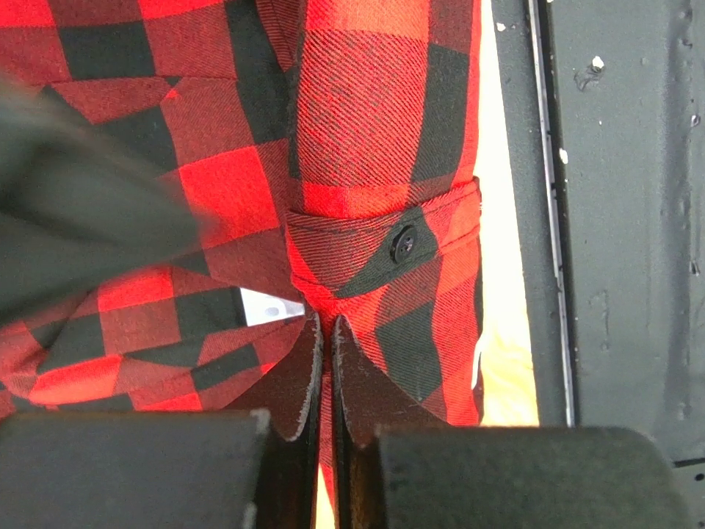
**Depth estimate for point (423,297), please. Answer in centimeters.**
16.2 cm

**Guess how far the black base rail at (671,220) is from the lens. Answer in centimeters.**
25.5 cm

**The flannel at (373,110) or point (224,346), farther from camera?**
point (224,346)

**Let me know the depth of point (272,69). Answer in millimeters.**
203 mm

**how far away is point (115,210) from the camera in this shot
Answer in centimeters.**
13.1 cm

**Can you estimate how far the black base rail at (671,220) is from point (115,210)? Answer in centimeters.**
26.4 cm

